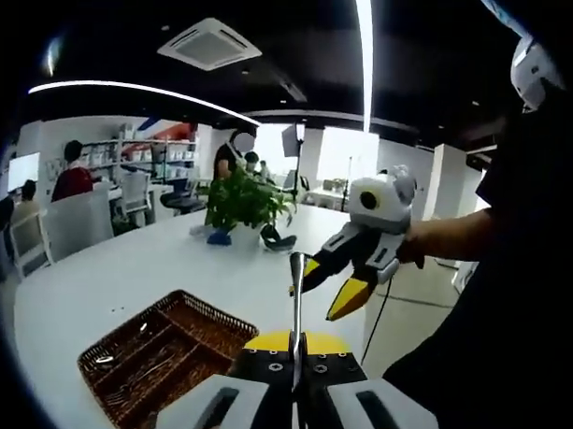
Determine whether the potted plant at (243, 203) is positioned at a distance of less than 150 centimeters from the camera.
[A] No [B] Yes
B
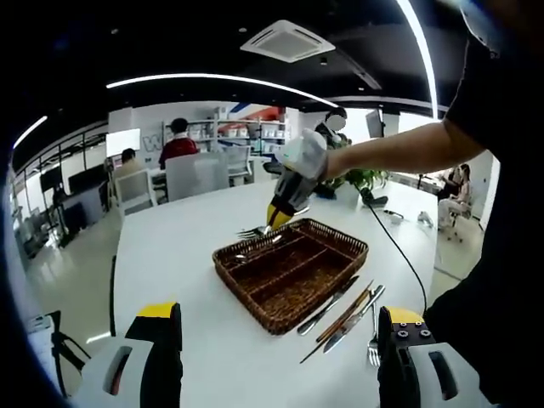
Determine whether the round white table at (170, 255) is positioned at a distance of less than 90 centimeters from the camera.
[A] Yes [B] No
A
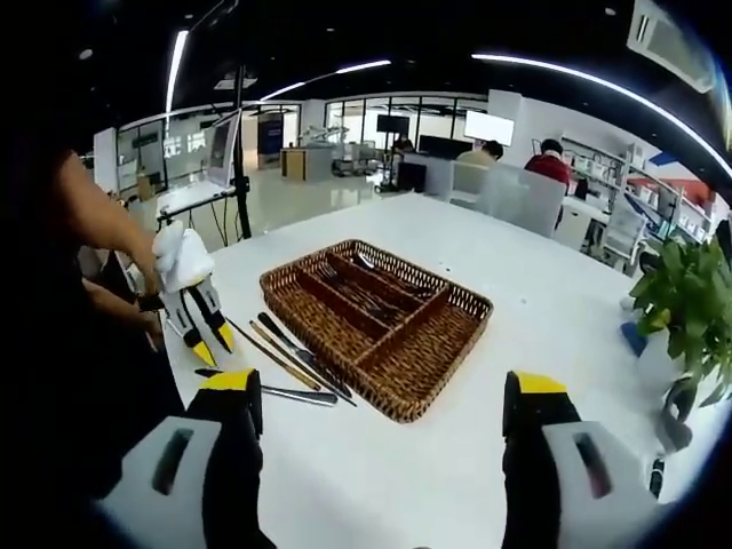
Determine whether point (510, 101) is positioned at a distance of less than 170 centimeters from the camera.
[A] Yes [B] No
B
